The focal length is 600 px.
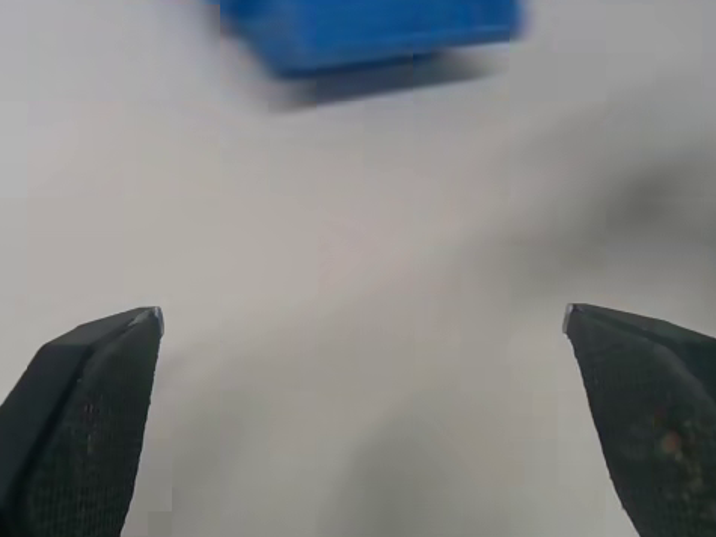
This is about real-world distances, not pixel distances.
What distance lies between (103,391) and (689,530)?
2.94 inches

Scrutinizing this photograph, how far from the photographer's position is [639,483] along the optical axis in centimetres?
8.5

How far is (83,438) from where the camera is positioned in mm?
68

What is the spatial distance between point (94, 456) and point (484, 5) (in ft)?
0.75

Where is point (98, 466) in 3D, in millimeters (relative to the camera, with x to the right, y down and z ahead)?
(-33, 25, 73)

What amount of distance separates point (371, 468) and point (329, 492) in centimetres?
1.3

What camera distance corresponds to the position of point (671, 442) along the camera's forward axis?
0.254 ft

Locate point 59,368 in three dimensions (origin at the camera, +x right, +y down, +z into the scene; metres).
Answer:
(-0.036, 0.012, 0.069)

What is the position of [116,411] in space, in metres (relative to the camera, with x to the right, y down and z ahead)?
(-0.033, 0.020, 0.080)

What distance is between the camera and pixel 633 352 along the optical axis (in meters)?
0.08

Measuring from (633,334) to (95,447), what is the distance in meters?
0.07

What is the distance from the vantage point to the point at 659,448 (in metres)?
0.08

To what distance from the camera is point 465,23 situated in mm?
239

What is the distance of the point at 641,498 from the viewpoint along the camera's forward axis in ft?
0.28

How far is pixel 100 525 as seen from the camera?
73 mm

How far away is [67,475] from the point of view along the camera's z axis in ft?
0.21
